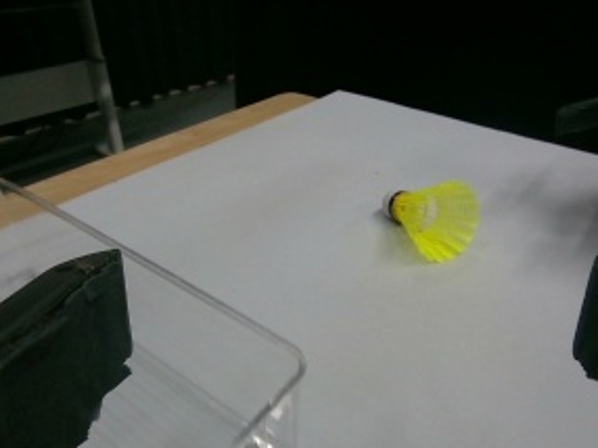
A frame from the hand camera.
Prompt: If the robot kept only the right half of the image, would the part of the box located at x=191, y=434 still be visible?
Response: no

Prompt: Suppose two copies of the shuttlecock slid sideways at the same speed in opposite directions. Which way, right or left, is the one that exits the photo first going?
Response: right

